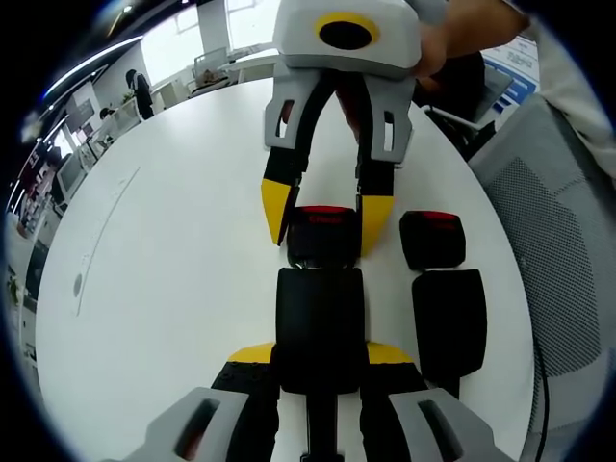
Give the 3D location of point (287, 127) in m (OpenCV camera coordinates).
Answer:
(-0.019, -0.077, 0.117)

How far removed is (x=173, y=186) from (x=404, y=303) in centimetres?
29.5

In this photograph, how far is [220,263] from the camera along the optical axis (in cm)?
15.9

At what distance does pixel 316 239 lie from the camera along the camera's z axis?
137 millimetres

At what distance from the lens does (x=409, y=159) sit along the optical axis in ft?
0.748

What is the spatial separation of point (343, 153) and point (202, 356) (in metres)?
0.254

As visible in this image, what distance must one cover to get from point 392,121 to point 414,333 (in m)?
0.150

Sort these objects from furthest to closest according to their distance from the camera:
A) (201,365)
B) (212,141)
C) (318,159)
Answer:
(212,141)
(318,159)
(201,365)

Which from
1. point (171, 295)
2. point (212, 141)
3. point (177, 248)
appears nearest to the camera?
point (171, 295)

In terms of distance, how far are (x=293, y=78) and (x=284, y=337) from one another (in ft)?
0.510

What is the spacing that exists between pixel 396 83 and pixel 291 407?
0.738 ft

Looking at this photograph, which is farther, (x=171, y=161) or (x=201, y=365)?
(x=171, y=161)

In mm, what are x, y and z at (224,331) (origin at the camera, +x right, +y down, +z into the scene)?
(-68, 64, 131)

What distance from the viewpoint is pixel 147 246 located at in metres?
0.169

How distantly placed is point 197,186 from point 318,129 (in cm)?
18.3

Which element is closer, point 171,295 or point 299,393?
point 299,393

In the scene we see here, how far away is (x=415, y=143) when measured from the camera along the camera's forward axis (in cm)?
25.0

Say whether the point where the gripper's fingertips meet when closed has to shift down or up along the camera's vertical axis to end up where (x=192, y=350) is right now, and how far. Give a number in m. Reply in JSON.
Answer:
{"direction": "down", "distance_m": 0.023}

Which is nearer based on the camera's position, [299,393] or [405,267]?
[299,393]

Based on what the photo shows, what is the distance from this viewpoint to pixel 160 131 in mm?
341

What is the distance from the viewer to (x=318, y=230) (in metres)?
0.139

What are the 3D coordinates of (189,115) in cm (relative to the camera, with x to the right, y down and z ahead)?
(-31.7, -32.4, 35.9)

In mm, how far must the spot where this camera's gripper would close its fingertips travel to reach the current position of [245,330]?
57

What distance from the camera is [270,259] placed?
0.161 m

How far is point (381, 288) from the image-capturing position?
0.147 m

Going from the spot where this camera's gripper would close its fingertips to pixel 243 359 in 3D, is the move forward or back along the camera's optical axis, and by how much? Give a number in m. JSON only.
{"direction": "back", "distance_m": 0.034}

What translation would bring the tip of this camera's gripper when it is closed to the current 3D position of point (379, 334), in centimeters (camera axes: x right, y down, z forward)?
(4.2, 0.5, 1.4)
